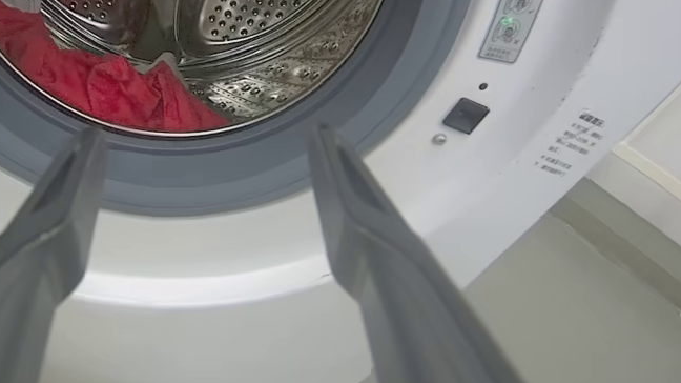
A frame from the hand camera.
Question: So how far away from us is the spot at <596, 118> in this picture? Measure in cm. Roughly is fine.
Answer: approx. 36 cm

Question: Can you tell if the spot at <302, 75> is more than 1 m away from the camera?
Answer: no

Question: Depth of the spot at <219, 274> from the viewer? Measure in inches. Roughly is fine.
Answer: approx. 17 in

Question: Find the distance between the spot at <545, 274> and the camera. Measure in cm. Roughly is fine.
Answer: approx. 136 cm

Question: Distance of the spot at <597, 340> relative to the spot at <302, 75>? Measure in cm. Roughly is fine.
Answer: approx. 95 cm

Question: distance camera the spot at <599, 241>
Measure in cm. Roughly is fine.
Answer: approx. 164 cm

